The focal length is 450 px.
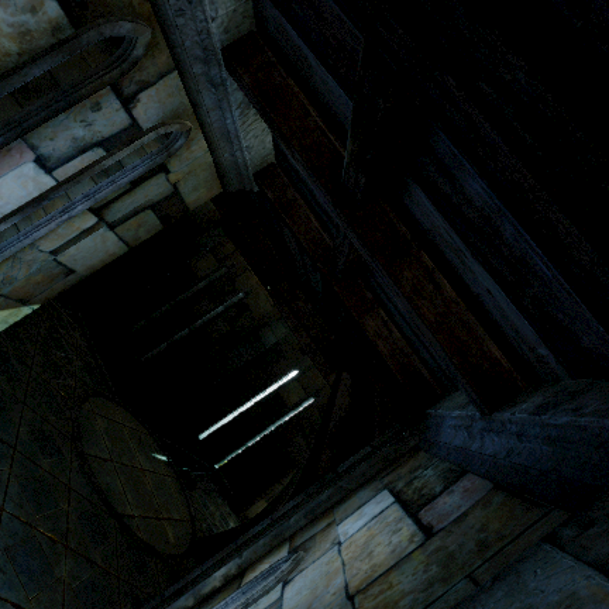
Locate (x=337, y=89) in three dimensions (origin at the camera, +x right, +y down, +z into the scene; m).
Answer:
(0.18, -1.20, 2.56)

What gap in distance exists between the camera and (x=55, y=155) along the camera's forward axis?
3.21 metres

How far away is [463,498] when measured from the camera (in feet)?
7.24

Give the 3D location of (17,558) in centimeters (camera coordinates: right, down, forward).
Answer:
(-288, 256, 444)

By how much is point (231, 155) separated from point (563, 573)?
417 cm

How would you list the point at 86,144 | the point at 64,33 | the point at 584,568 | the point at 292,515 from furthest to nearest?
the point at 292,515
the point at 86,144
the point at 64,33
the point at 584,568

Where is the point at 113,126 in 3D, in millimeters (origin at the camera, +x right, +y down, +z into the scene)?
(-1381, -1284, 3297)

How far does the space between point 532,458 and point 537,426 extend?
0.48 ft

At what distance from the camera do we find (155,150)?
378 cm

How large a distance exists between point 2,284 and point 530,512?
437 centimetres

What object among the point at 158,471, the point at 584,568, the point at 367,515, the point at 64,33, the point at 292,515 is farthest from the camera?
the point at 158,471

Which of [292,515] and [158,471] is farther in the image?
[158,471]

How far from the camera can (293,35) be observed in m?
2.65

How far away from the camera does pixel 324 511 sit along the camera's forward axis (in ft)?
12.5

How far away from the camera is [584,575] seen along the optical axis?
905 mm

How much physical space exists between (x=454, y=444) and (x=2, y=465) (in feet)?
16.4

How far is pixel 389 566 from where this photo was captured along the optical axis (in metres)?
2.03

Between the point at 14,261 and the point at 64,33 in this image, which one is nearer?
the point at 64,33

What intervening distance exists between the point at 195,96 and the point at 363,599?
3.47 metres

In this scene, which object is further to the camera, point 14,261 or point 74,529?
point 74,529

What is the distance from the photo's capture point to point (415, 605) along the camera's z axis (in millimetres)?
1597

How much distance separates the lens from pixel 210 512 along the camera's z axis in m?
10.2

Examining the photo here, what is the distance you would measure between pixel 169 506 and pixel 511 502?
800 cm
